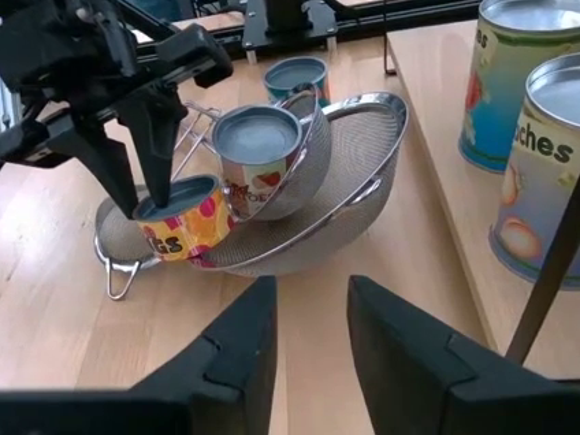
<question>How far is point (x=112, y=104) to the yellow-red label at (x=178, y=222)? (in inches) Digits only.</question>
<answer>4.0</answer>
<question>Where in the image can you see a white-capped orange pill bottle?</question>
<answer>not in frame</answer>
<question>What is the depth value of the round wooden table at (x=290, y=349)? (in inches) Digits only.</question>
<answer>no round wooden table in view</answer>
<question>Determine the distance from point (x=4, y=112) to point (x=123, y=298). (in inches) Digits only.</question>
<answer>15.2</answer>
